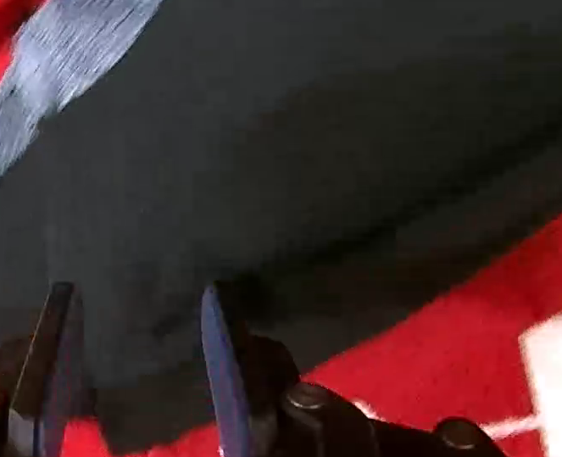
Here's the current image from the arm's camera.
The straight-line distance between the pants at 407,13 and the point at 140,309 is 13.9 centimetres.
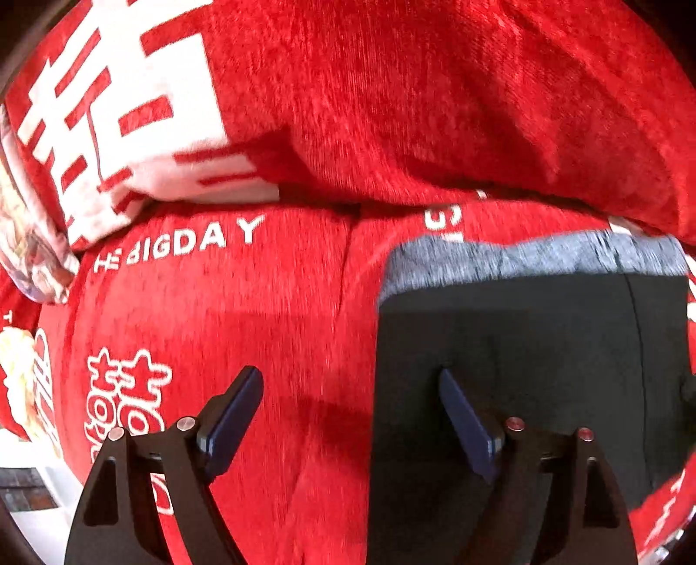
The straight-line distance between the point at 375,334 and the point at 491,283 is 10.0 centimetres.
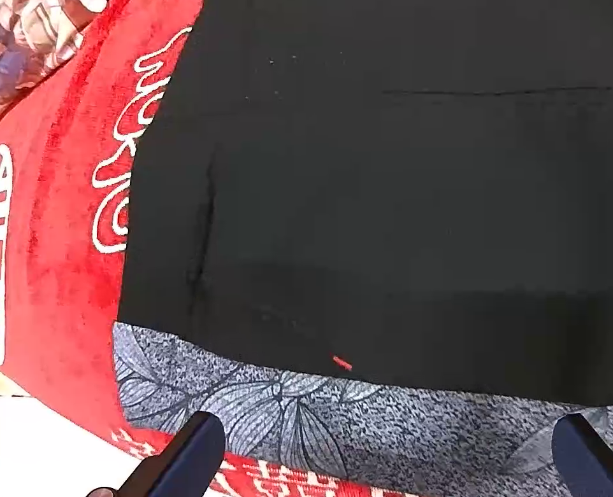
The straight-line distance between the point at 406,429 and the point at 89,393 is 25.4 centimetres.
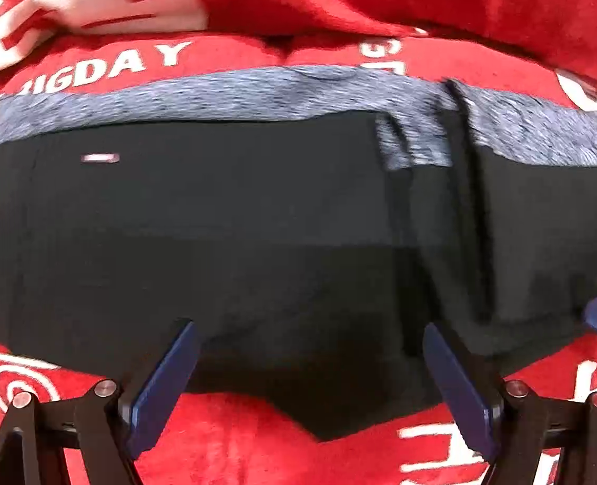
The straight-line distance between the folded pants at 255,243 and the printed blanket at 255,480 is 15.2 centimetres.
